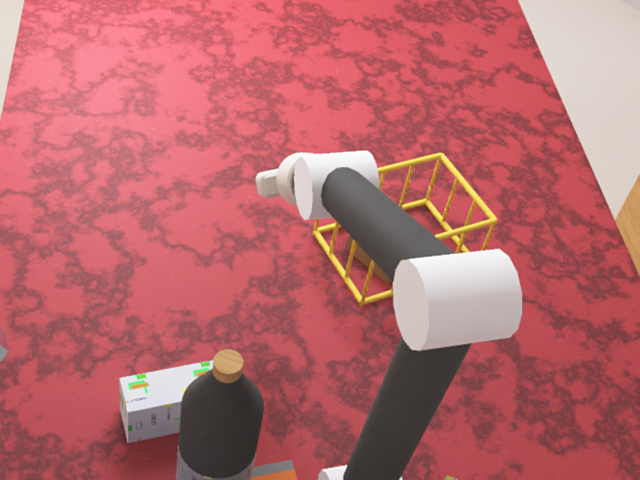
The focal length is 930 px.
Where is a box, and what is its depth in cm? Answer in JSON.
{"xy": [156, 400], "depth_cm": 116.9}
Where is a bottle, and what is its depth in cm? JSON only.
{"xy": [219, 423], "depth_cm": 95.5}
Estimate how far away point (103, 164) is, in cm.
155.0
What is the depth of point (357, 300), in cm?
142.0
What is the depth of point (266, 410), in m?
1.269
